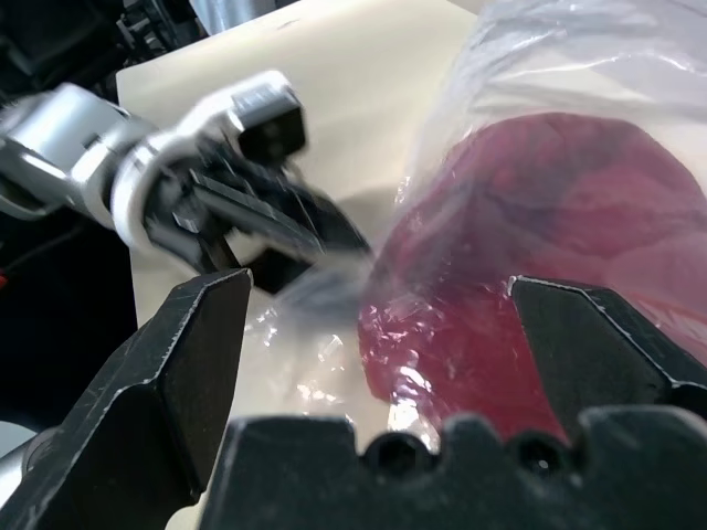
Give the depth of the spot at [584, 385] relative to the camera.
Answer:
around 7.6 cm
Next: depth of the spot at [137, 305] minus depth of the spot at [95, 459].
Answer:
around 22.3 cm
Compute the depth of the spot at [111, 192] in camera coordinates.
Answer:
around 21.7 cm
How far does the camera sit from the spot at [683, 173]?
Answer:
around 18.4 cm
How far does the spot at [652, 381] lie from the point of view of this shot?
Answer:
around 6.2 cm
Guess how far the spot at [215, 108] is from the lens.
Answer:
around 20.5 cm
